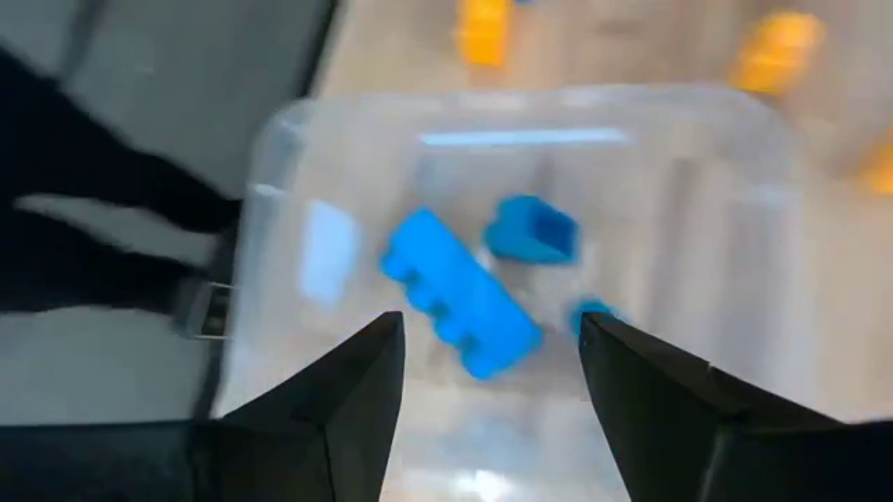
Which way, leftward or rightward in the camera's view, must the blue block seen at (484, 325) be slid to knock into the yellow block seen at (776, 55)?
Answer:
Rightward
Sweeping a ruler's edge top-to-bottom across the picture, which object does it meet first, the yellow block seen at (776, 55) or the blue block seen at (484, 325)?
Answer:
The yellow block
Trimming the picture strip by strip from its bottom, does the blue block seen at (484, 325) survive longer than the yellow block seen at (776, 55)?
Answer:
No
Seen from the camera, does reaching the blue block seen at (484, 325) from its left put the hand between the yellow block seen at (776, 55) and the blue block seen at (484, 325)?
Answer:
No
